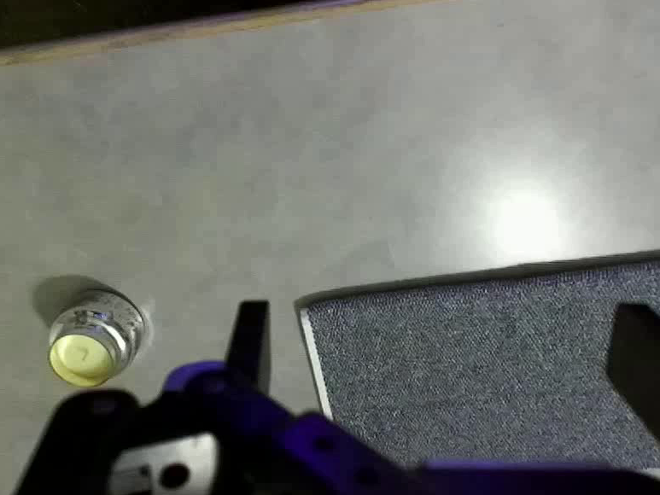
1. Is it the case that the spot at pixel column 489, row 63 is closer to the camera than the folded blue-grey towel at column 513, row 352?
yes
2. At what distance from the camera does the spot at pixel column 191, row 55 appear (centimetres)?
I'd estimate 50.9 centimetres.
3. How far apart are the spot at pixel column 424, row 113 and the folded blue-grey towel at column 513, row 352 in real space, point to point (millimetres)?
Roughly 245 millimetres.
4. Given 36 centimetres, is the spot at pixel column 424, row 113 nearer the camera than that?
no
